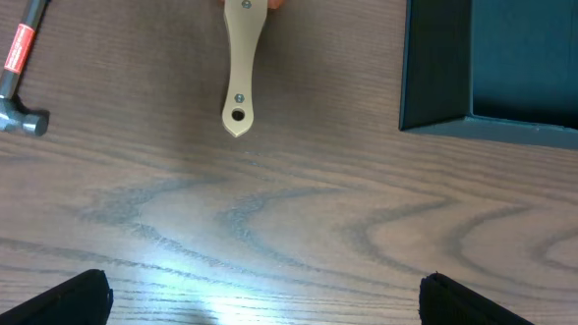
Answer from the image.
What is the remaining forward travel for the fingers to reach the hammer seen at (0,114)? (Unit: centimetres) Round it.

15 centimetres

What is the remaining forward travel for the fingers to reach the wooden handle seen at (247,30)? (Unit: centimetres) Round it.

21 centimetres

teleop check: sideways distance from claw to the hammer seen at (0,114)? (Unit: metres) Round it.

Left 0.19 metres

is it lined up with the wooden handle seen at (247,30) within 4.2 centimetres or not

No

